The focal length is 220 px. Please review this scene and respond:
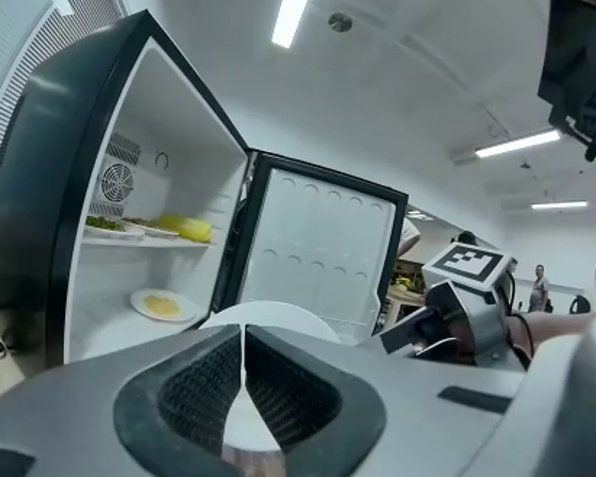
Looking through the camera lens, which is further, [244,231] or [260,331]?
[244,231]

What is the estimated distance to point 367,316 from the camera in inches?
22.28

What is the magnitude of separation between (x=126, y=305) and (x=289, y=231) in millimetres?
403

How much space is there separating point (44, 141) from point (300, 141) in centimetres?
303.4

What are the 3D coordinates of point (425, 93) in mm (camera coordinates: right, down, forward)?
(2209, -2245, 3059)

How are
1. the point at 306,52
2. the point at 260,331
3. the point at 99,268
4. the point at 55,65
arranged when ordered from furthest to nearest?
the point at 306,52 > the point at 99,268 > the point at 55,65 > the point at 260,331

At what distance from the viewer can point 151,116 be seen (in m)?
0.305

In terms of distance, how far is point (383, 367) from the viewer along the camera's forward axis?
73 mm

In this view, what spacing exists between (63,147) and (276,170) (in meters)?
0.440

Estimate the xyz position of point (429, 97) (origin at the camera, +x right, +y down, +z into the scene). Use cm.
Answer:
(231.4, -221.0, 312.3)

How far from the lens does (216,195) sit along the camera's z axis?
0.504 metres

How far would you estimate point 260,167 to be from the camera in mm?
503

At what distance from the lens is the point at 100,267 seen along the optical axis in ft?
1.143

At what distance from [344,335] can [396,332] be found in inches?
16.48

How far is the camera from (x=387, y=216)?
577mm

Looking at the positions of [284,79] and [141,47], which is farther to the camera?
[284,79]

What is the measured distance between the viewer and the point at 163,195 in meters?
0.493
